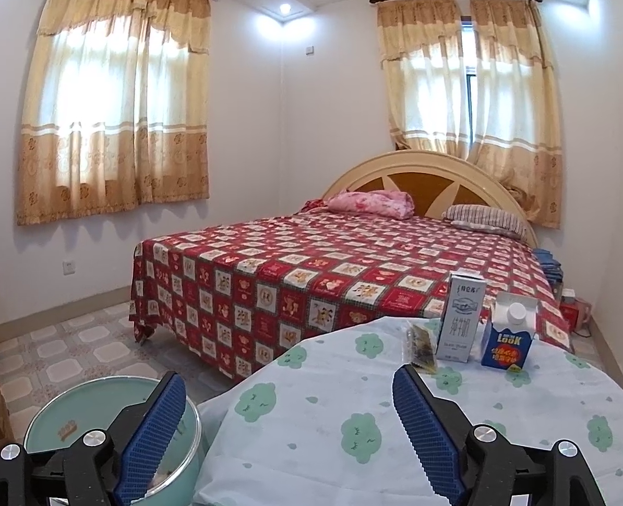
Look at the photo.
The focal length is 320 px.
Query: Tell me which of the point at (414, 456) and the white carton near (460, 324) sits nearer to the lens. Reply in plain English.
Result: The point at (414, 456), it seems.
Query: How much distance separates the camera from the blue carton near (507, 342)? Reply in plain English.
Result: 40.4 cm from the camera.
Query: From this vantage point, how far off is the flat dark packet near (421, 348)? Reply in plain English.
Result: It's roughly 44.9 cm from the lens.
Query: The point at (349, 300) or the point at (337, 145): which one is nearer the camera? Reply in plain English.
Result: The point at (349, 300), I think.
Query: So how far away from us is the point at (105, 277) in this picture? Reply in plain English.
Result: About 197.6 cm.
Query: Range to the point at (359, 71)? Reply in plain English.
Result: Around 270.4 cm.
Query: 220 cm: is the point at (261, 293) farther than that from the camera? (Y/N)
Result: N
